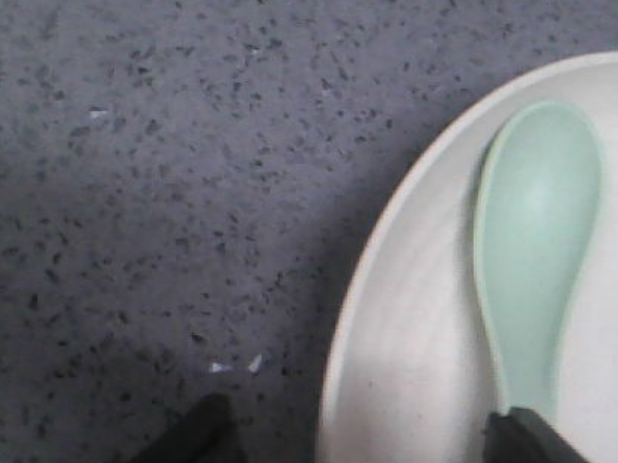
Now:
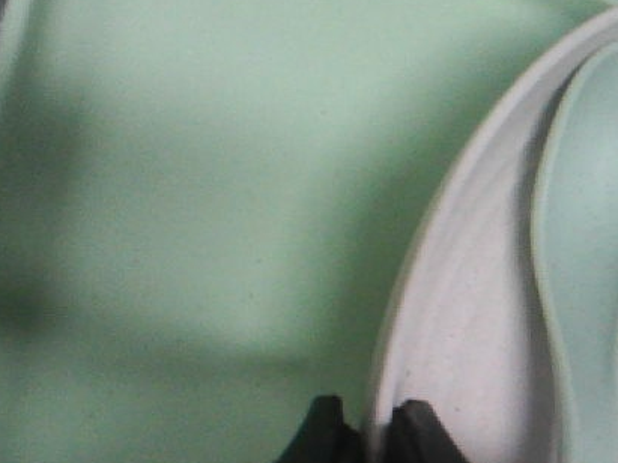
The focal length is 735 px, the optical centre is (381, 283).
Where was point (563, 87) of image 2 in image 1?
moved
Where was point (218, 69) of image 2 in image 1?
out of view
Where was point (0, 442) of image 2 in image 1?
out of view
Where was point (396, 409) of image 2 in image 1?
on the gripper
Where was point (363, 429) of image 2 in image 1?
on the gripper
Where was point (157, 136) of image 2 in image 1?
out of view
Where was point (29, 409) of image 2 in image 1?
out of view
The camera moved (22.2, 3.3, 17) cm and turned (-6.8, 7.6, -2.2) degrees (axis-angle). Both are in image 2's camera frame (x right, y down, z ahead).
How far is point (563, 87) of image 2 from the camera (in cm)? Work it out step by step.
In image 1: it moved, so can't triangulate
Depth by eye ≈ 15.8 cm
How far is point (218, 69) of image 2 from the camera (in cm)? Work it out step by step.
In image 1: out of view, so can't triangulate
Depth by eye ≈ 14.0 cm
